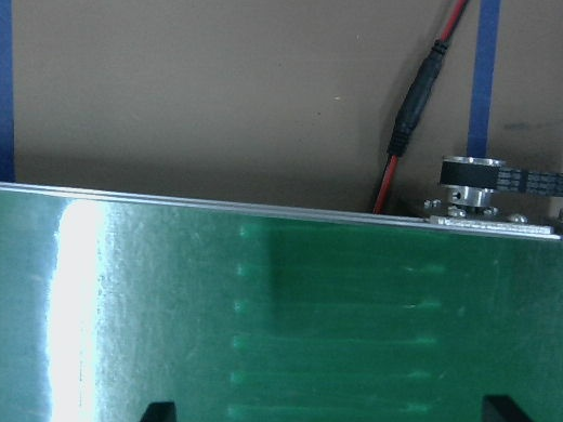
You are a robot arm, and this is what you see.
At what distance from the camera does point <283, 96> appear? A rough figure will do.
26 cm
At what distance from the camera does point <7, 388> appear? A rough figure will do.
21 cm
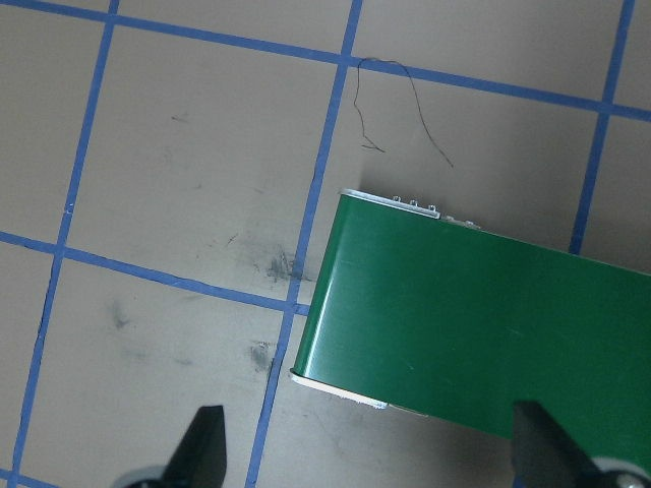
At what distance from the camera does point <378, 218> appear? A rough figure will do.
38 cm
At what distance from the camera does point <121, 333> appear? A rough figure will do.
47 cm
